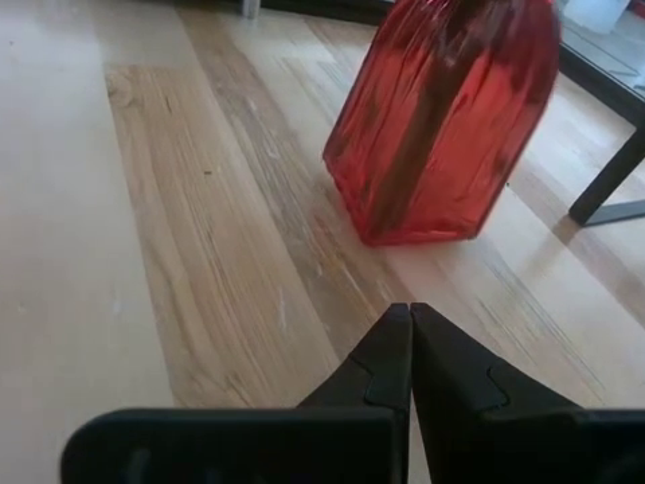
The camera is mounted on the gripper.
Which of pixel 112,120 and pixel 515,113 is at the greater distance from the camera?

Pixel 112,120

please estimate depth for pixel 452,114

0.13 m

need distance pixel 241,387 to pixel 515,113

0.12 m

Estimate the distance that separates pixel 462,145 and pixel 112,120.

0.13 m

